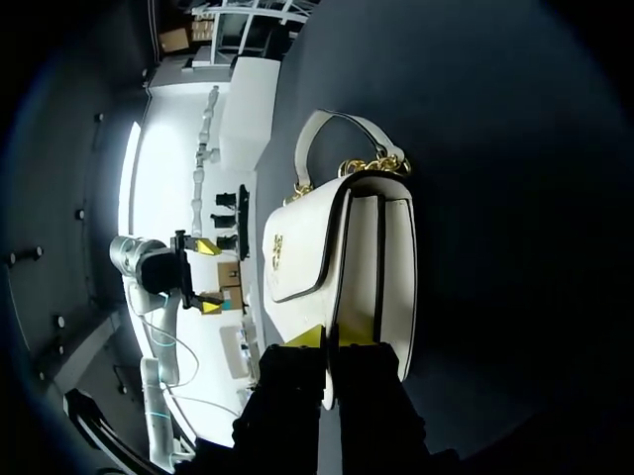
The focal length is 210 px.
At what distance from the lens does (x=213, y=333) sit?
99.79 inches

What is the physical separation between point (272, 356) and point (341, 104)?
0.745 ft

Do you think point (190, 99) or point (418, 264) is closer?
point (418, 264)

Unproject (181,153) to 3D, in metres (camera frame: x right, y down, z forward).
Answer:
(-1.991, -1.242, 2.116)

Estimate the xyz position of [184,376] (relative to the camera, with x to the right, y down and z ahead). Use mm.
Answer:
(-2286, 2077, 2236)

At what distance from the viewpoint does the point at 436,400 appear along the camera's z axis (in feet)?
0.306

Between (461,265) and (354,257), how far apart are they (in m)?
0.058

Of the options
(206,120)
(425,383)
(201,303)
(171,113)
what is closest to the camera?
(425,383)

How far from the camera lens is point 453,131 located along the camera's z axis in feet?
0.285

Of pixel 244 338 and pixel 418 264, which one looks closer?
pixel 418 264

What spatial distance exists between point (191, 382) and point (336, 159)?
12.396 feet

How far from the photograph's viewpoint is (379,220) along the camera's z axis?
110 mm

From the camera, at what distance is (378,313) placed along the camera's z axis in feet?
0.355

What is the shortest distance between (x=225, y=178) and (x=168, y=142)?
1079 millimetres

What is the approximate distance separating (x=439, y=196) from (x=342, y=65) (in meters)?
0.204

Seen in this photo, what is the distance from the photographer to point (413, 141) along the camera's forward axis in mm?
113

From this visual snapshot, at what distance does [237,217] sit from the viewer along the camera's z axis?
1.793 meters

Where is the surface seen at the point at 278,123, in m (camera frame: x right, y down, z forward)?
(-0.119, -0.291, 0.427)

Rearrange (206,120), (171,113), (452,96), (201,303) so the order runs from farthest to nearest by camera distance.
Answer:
(171,113)
(206,120)
(201,303)
(452,96)

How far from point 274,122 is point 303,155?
0.309 metres

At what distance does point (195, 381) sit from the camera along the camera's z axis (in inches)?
90.94

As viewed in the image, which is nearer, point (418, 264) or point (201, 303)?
point (418, 264)

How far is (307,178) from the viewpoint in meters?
0.256
